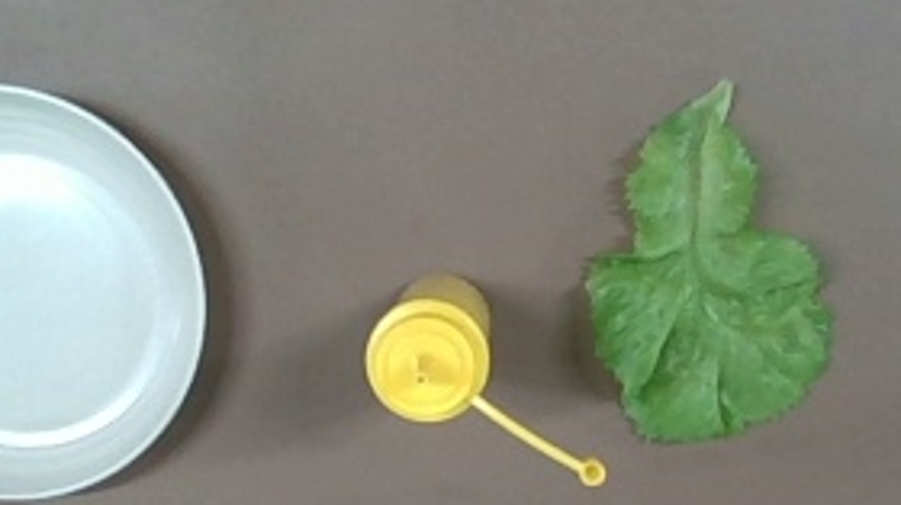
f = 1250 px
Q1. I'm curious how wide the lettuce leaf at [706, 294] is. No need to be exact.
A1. 0.10 m

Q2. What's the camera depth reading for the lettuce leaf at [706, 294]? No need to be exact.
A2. 0.60 m

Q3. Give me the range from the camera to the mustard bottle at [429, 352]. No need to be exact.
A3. 0.47 m

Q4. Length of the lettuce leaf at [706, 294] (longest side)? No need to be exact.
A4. 0.14 m

